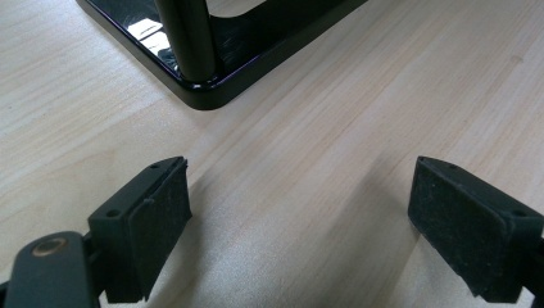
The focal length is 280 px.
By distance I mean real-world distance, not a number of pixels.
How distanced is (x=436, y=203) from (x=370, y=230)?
2.9cm

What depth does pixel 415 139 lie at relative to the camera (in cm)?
11.9

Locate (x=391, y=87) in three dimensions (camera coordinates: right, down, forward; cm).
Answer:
(5.7, -3.2, 13.2)

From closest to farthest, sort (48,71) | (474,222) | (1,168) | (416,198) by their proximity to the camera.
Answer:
1. (474,222)
2. (416,198)
3. (1,168)
4. (48,71)

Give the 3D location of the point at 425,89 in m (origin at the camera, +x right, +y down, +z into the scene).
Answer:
(0.073, -0.031, 0.132)

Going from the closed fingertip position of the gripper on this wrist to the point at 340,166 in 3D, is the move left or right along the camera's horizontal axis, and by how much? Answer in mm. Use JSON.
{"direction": "right", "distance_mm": 18}

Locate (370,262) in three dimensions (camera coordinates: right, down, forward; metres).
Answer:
(0.033, 0.037, 0.095)

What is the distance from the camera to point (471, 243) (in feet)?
0.22

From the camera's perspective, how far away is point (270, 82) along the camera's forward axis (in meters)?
0.13

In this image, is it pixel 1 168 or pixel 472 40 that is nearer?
pixel 1 168

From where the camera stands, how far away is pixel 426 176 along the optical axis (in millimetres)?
80

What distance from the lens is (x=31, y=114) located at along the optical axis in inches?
4.78

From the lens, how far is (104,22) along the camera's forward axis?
14.1 centimetres

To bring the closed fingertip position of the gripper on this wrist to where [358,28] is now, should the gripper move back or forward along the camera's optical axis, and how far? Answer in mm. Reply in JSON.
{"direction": "forward", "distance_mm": 39}

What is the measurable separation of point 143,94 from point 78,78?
0.111 feet

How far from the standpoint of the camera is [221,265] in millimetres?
94

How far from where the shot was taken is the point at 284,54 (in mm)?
136

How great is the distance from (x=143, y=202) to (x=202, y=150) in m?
0.05

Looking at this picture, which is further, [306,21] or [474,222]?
[306,21]

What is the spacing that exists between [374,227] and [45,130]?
0.14 m

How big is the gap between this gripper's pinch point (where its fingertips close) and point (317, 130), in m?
0.02

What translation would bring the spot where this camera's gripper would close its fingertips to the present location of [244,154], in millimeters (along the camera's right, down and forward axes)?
(-21, -7, 0)

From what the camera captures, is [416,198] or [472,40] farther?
[472,40]

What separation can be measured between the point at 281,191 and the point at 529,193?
0.316ft

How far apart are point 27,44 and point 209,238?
142 millimetres

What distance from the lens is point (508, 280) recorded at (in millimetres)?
61

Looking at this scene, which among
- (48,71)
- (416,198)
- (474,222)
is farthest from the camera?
(48,71)
